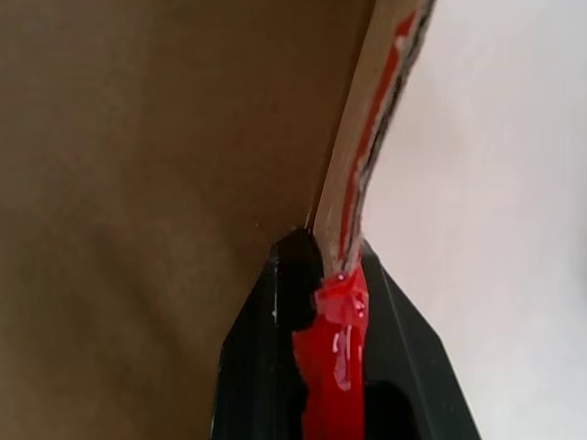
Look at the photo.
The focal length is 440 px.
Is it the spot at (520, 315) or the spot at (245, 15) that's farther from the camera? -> spot at (520, 315)
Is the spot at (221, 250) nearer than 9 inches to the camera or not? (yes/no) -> Yes
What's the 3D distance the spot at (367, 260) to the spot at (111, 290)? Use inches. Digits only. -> 2.4
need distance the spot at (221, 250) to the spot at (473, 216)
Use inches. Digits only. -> 2.9
